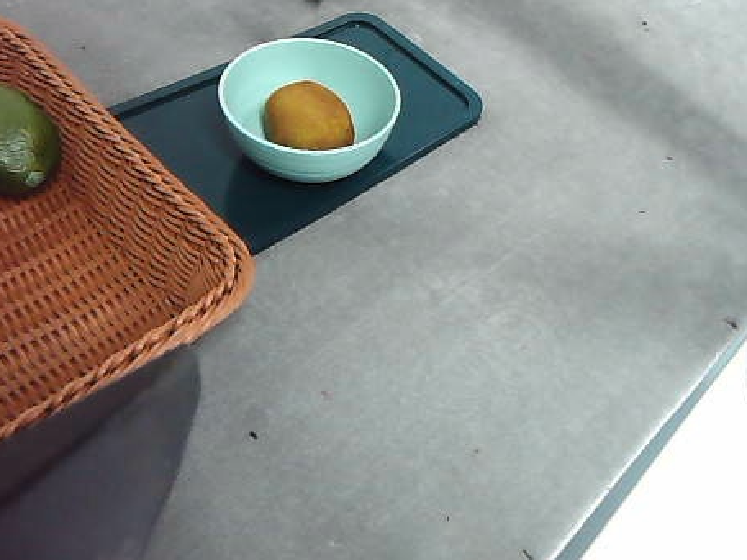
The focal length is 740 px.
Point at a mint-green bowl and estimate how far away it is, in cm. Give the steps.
Position in the image: (277, 63)
Opposite edges: (226, 67), (383, 145)
Size in pixels = √((383 − 226)² + (145 − 67)²) = 175 px
Physical size ≈ 12.0 cm
Distance = focal length × physical size ÷ size in pixels = 740 × 12.0 ÷ 175 = 50.7 cm
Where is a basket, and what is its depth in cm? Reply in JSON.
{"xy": [84, 279], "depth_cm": 43.3}
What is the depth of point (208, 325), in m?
0.375
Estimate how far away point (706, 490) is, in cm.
43.5
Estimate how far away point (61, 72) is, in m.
0.468
